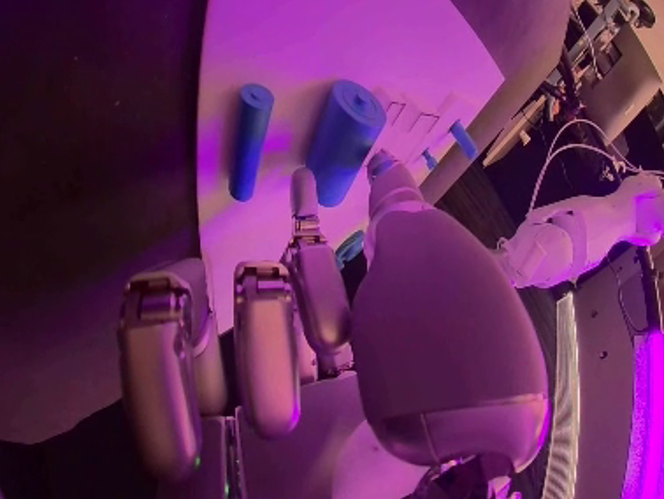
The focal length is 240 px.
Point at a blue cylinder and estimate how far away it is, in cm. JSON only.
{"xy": [255, 102], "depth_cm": 8.2}
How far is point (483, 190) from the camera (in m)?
2.24
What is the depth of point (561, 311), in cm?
237.8
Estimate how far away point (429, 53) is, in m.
0.14
